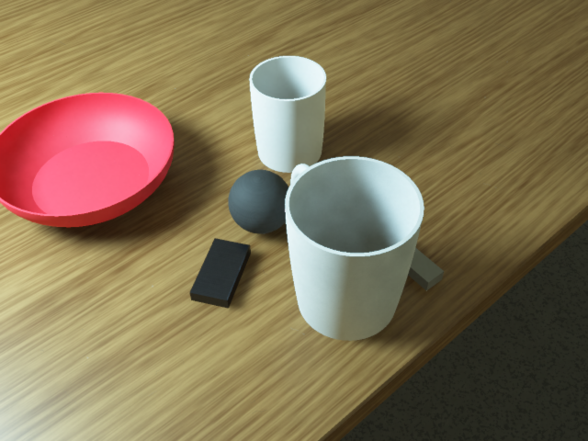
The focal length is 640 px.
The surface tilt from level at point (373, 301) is 86 degrees.
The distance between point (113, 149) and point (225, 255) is 19 cm.
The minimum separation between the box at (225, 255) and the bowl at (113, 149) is 7 cm.
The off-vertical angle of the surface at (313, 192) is 2 degrees.
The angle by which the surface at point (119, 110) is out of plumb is 29 degrees.
